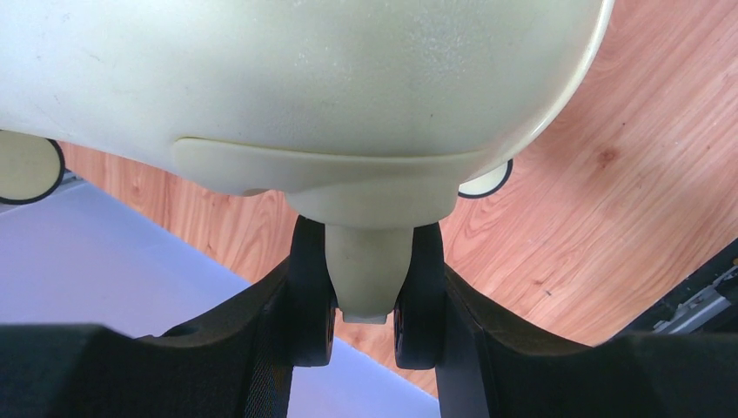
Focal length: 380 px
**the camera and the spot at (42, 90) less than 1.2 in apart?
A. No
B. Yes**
A.

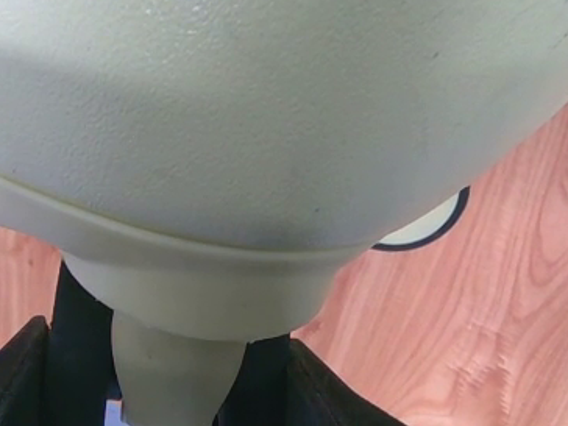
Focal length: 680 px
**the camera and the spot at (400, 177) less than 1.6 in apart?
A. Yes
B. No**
B.

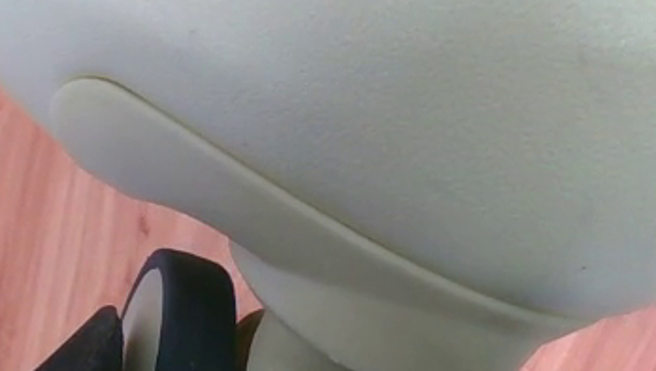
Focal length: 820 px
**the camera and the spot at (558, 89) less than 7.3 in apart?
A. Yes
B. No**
A.

